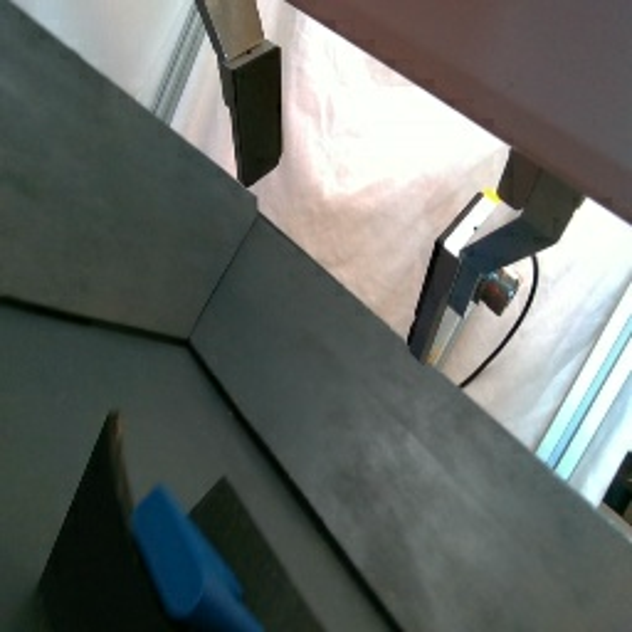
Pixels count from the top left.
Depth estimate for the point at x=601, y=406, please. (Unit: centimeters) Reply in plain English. I'd estimate 42.3 cm.
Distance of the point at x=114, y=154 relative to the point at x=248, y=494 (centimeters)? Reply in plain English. Just about 30.5 cm.
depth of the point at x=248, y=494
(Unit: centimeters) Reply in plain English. That's 33.3 cm.
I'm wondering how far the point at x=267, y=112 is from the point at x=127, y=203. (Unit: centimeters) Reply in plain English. They're about 33.0 cm apart.
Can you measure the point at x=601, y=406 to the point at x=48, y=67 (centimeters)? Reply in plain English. I get 62.7 cm.
